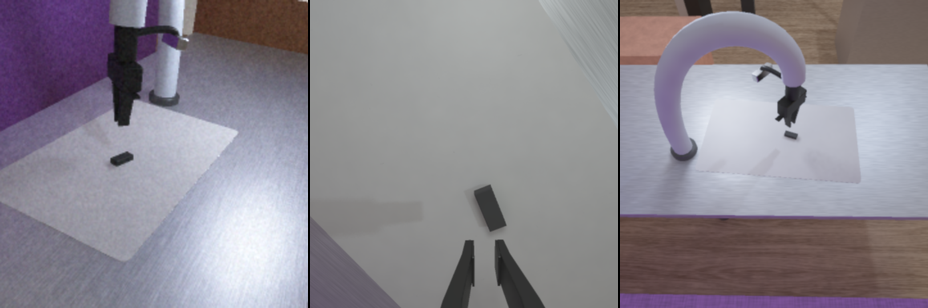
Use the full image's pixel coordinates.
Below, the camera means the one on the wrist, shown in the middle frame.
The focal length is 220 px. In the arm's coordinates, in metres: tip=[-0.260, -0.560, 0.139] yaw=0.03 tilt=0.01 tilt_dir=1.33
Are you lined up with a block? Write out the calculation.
Block: at (490, 208)
Spot straight below the gripper: (479, 207)
Gap right in the image ≈ 0.010 m
Gap up in the image ≈ 0.006 m
Image right, in the arm's axes = (cos(yaw), sin(yaw)) = (cos(0.03), sin(0.03)) = (1.000, 0.030)
Image up, in the arm's axes = (-sin(yaw), cos(yaw)) = (-0.030, 1.000)
Move = gap right × image right + gap up × image up = 0.010 × (1.000, 0.030) + 0.006 × (-0.030, 1.000) = (0.010, 0.006) m
New position = tip + move = (-0.260, -0.560) + (0.010, 0.006) = (-0.250, -0.554) m
Length of the move = √(0.010² + 0.006²) = 0.012 m
Lined up (within 0.02 m)? 0.012 < 0.02, so yes
